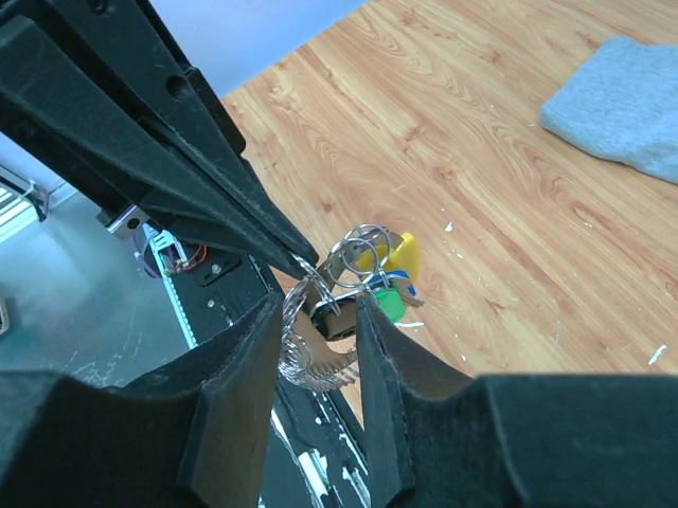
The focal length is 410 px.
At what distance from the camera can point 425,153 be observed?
591mm

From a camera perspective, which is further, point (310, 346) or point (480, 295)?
point (480, 295)

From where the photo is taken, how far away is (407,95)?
2.125 ft

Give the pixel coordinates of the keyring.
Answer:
(306, 356)

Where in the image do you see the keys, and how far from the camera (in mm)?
(393,277), 186 mm

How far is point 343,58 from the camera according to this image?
726mm

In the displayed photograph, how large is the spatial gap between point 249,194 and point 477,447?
130 millimetres

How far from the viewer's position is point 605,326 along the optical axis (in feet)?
1.422

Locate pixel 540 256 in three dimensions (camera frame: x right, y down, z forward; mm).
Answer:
(242, 6, 483)

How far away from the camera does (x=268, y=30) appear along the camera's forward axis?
30.78 inches

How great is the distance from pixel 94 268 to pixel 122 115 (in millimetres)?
628

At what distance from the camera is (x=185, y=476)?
61 mm

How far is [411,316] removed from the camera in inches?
19.46

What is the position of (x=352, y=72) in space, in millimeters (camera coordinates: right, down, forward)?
(28, -307, 704)

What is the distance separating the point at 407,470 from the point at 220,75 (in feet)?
2.830

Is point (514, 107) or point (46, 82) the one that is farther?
point (514, 107)

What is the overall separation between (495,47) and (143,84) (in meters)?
0.652

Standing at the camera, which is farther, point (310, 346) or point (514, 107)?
point (514, 107)

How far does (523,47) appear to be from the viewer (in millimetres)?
626
